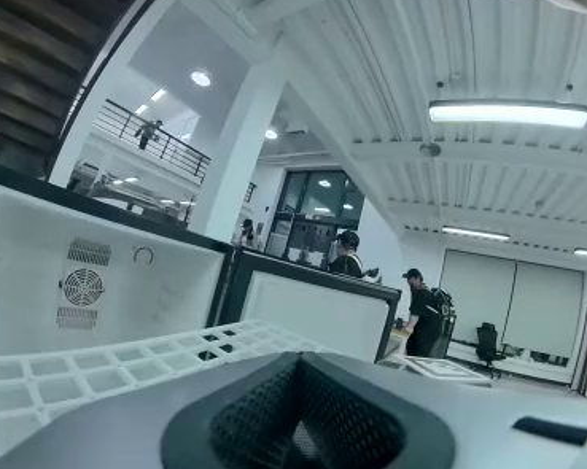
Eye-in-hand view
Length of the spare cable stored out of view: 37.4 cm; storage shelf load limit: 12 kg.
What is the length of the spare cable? 37.4 cm
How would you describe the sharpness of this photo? Somewhat soft and grainy
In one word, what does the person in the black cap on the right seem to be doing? Working
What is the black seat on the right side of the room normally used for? It is normally used for sitting on, such as at a desk.
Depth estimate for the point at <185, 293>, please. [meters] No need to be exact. ~0.48 m
